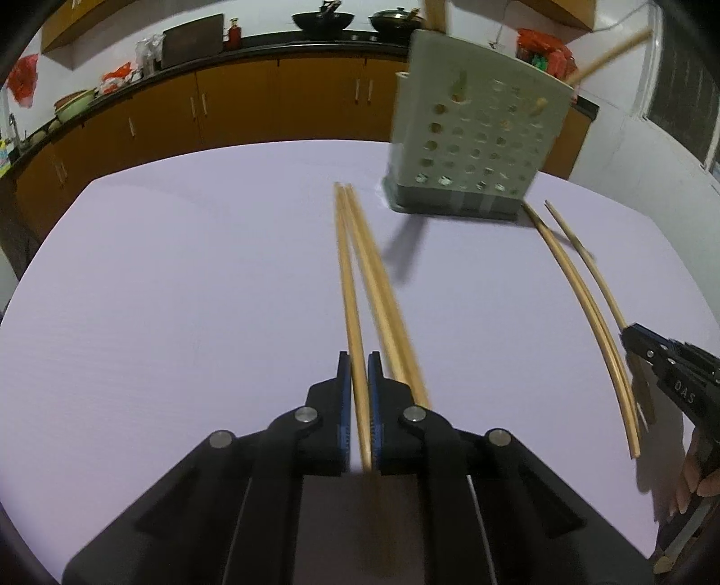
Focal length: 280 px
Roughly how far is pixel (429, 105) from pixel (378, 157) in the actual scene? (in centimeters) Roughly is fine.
Roughly 14 centimeters.
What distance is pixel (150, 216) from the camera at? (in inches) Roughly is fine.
Roughly 8 inches.
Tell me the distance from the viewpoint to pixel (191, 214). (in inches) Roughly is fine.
Roughly 8 inches.
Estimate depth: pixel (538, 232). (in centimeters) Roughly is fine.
Roughly 23 centimeters.
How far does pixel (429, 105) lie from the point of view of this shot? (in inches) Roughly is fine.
Roughly 6 inches.
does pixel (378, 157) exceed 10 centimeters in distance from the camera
Yes.
